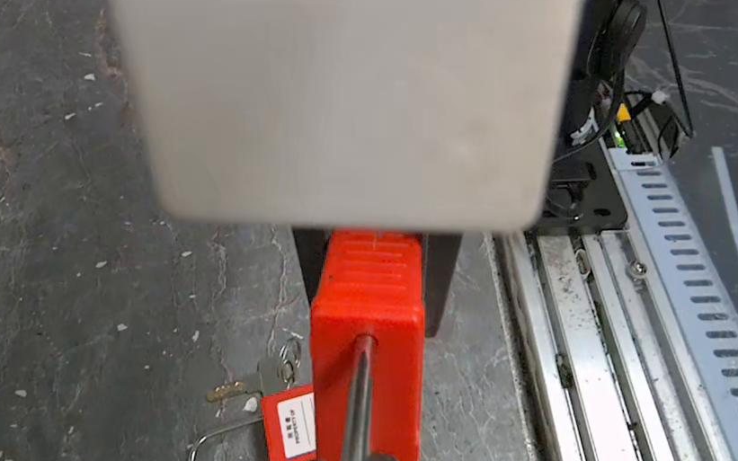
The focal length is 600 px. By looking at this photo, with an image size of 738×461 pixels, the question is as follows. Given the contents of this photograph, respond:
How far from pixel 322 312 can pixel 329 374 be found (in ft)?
0.04

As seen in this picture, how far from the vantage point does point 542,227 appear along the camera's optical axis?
0.41 meters

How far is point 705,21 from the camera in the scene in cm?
54.6

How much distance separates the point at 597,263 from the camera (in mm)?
401

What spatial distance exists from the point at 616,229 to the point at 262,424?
0.839ft

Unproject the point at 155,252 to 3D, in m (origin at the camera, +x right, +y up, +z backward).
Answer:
(-0.145, -0.011, -0.409)

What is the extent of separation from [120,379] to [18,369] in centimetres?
6.2

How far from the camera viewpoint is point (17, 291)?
1.287 feet

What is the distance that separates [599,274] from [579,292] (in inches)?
0.77

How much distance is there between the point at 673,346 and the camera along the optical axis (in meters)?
0.37

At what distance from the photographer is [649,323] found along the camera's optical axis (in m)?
0.38

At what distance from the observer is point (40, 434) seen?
34.1cm

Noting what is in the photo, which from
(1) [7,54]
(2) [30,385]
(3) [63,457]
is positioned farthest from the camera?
(1) [7,54]

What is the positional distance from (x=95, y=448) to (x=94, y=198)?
0.575ft

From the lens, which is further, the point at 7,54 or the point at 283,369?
the point at 7,54

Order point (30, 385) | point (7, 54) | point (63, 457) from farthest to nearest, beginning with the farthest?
point (7, 54), point (30, 385), point (63, 457)

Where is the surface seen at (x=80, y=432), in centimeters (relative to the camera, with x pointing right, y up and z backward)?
(-15.9, -10.2, -34.0)

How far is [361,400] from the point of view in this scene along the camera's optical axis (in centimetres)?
10.1

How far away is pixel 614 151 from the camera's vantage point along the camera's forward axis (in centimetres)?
45.5

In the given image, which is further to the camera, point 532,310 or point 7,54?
point 7,54

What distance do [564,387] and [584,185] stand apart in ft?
0.44

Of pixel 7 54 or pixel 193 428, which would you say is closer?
pixel 193 428

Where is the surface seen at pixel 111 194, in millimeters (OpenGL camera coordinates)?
(-190, 27, -439)
